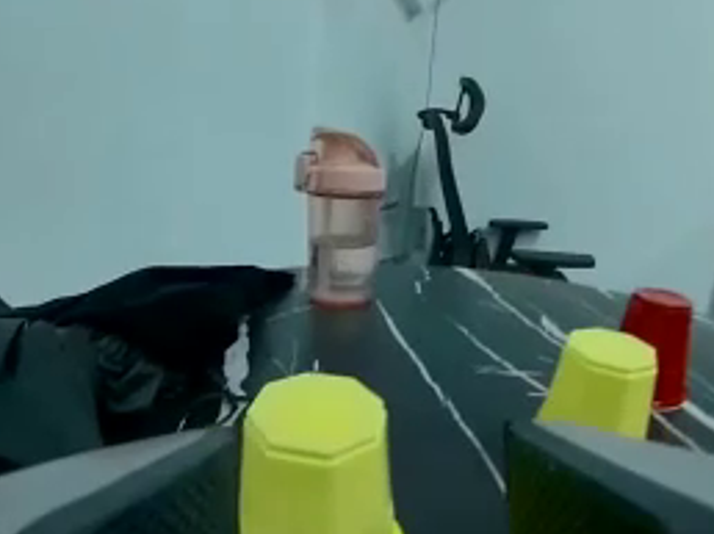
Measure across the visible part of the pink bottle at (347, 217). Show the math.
Real size ≈ 7.2 cm
Edges: (308, 217), (377, 217)
Apparent size = 377 - 308 = 69 px
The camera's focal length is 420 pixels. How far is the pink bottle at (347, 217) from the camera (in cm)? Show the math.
Distance = focal length × real size / apparent size = 420 × 7.2 / 69 = 43.8 cm
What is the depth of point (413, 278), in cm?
54.9
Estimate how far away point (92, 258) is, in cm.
49.1
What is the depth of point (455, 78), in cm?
165.4
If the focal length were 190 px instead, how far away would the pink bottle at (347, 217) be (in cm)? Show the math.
Distance = focal length × real size / apparent size = 190 × 7.2 / 69 = 19.8 cm
